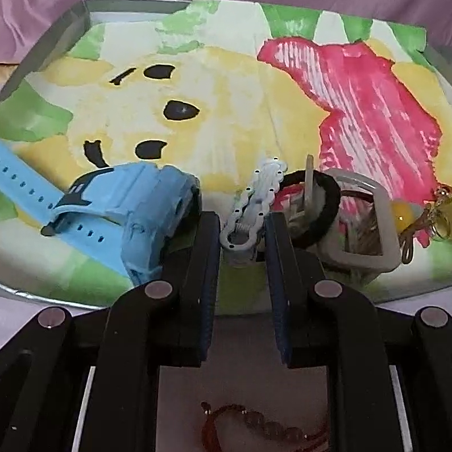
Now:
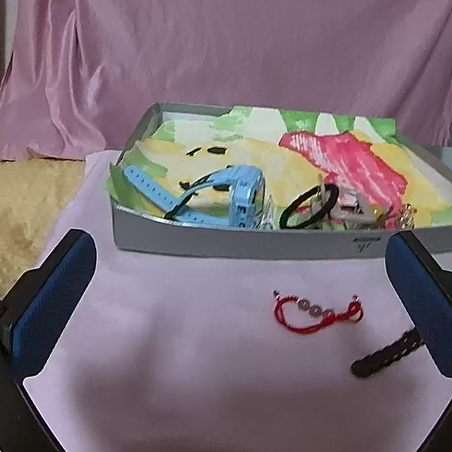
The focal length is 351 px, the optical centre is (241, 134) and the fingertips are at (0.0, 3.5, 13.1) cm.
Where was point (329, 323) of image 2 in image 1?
out of view
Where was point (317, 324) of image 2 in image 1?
out of view
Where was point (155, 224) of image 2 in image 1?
out of view
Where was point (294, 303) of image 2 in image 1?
[236, 417]
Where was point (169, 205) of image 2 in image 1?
[45, 213]
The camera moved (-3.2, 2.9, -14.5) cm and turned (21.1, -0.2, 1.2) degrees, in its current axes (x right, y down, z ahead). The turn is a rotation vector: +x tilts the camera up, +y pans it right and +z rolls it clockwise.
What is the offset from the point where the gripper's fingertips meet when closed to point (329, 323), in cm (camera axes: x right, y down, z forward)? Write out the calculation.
In image 1: out of view, so can't triangulate
Estimated depth ~ 18.8 cm
Right of the camera ~ 5.4 cm
Down from the camera ~ 11.6 cm
From the fingertips = (right, down, depth) - fingertips = (5.4, 11.6, 18.8) - (0.0, 3.5, 13.1) = (5.4, 8.1, 5.7) cm
Between the fingers? no
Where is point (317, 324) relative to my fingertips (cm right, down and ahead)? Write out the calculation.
In image 1: out of view, so can't triangulate
Estimated depth ~ 18.8 cm
Right of the camera ~ 4.6 cm
Down from the camera ~ 11.6 cm
From the fingertips = (right, down, depth) - fingertips = (4.6, 11.6, 18.8) - (0.0, 3.5, 13.1) = (4.6, 8.1, 5.7) cm
Between the fingers? no
